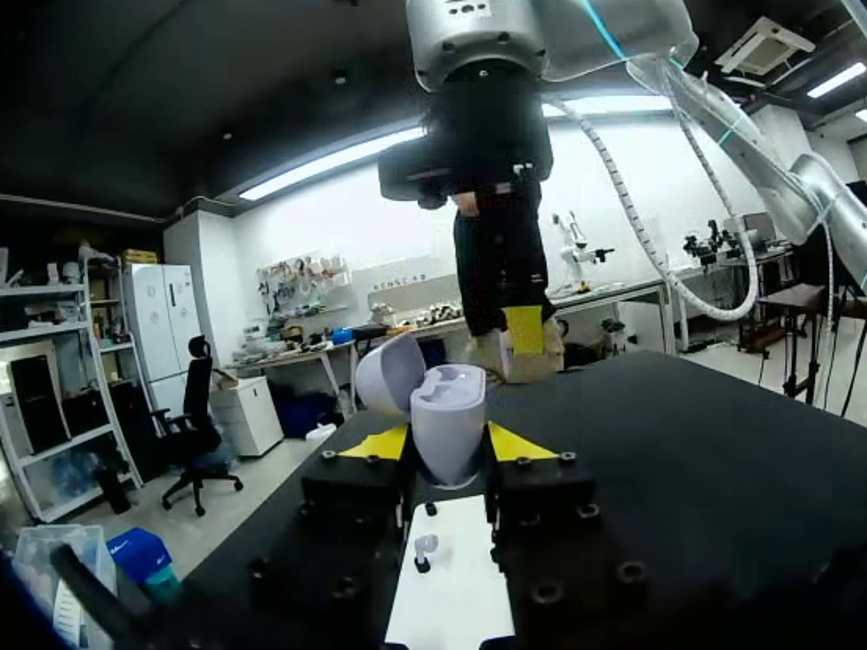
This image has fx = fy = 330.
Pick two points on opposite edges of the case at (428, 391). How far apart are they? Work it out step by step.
Physical size ≈ 4.9 cm
Edge pixels: (385, 344), (478, 446)
Size in the image = √((478 - 385)² + (446 - 344)²) = 138 px
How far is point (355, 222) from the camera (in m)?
3.241
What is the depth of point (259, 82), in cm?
220.7
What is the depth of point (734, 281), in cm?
270.0
